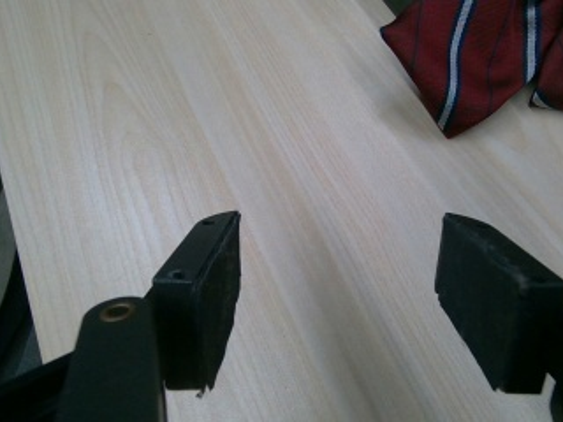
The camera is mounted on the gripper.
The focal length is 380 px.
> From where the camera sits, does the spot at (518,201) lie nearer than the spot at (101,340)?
no
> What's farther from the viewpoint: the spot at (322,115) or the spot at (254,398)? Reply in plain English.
Of the spot at (322,115) and the spot at (254,398), the more distant from the viewpoint is the spot at (322,115).
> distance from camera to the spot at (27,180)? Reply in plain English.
From where the picture was taken, the spot at (27,180) is about 20.6 centimeters away.
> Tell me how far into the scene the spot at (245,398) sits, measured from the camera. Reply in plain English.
The spot at (245,398) sits 15.7 centimeters from the camera.
